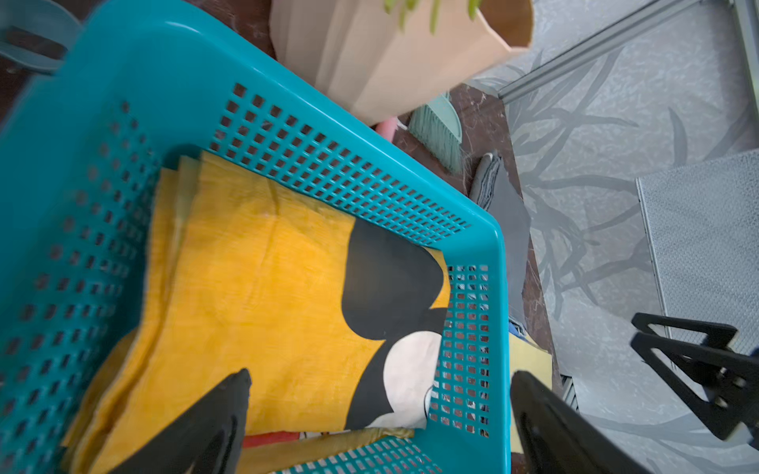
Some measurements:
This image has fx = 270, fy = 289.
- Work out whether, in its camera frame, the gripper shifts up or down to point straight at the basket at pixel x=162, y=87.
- up
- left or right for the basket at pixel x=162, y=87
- left
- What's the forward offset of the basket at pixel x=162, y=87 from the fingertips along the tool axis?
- 9.0 centimeters
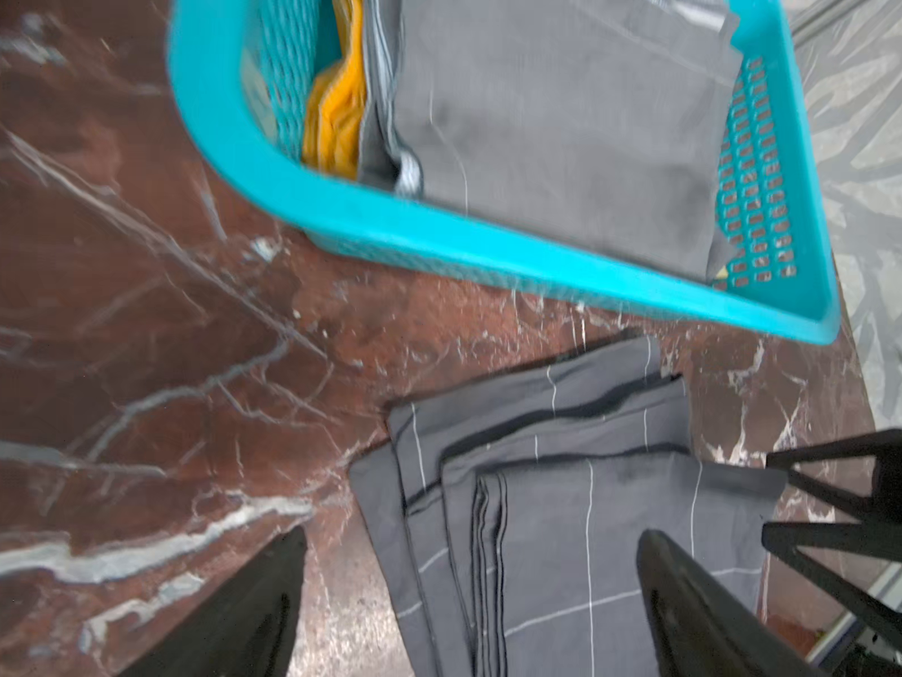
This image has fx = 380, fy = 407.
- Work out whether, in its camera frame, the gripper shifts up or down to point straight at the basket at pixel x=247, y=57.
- up
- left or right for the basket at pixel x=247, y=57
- left
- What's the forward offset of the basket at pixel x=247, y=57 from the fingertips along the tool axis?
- 5.8 centimeters
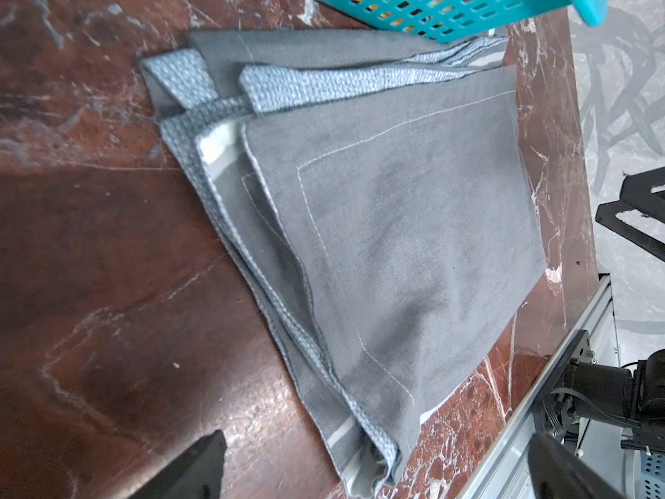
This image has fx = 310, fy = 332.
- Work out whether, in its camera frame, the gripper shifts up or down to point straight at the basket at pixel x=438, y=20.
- up
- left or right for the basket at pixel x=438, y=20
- right
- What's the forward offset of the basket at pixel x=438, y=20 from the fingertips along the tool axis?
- 16.3 centimeters
